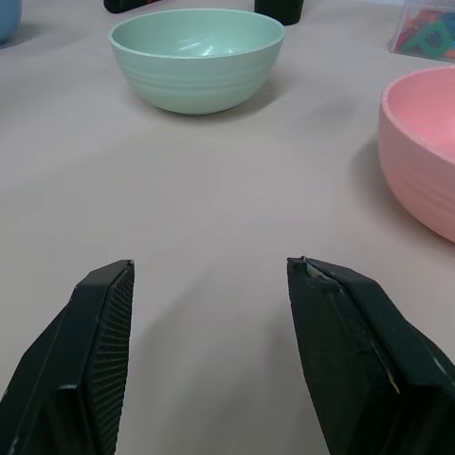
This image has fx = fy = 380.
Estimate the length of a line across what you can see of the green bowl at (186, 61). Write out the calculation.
Real size ≈ 11.1 cm
Edge pixels: (117, 61), (275, 61)
Apparent size = 275 - 117 = 158 px
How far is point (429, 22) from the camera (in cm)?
37.2
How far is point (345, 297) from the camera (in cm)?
7.1
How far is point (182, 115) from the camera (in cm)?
30.2
